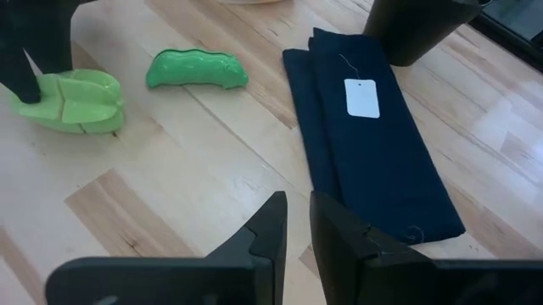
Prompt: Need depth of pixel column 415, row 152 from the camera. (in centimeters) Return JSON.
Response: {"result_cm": 27.6}

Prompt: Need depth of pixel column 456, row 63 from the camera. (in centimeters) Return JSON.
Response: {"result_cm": 39.0}

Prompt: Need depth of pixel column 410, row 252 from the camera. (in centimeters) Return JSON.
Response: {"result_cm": 6.2}

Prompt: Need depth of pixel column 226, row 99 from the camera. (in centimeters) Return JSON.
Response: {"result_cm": 27.1}

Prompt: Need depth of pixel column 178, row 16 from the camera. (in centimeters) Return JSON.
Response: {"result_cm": 31.3}

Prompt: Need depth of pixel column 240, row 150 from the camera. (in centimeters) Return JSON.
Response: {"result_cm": 24.8}

